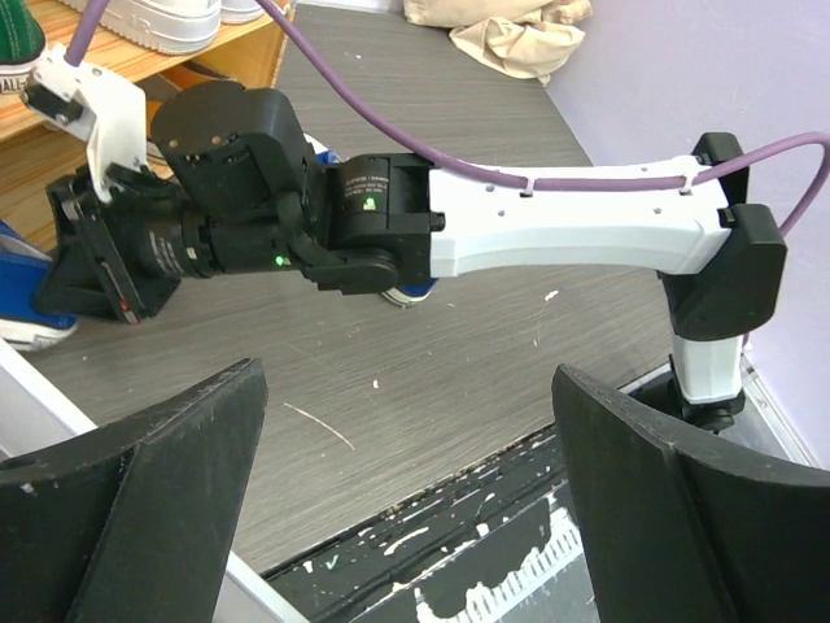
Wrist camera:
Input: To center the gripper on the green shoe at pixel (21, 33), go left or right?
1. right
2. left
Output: 2. left
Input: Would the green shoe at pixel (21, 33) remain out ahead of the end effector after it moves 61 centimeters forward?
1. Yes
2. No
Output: 2. No
